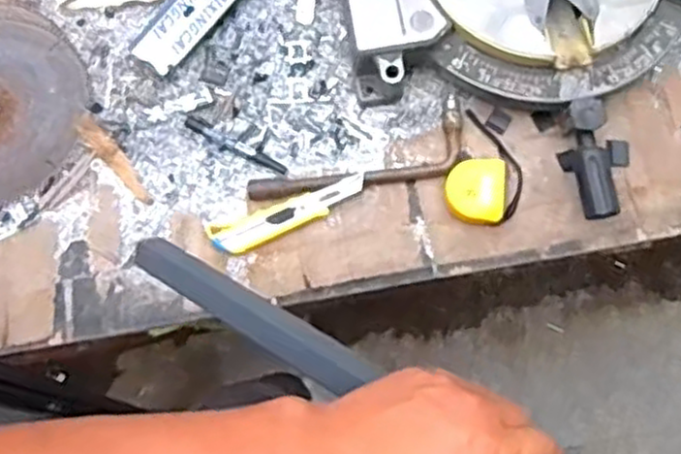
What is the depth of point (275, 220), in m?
0.848
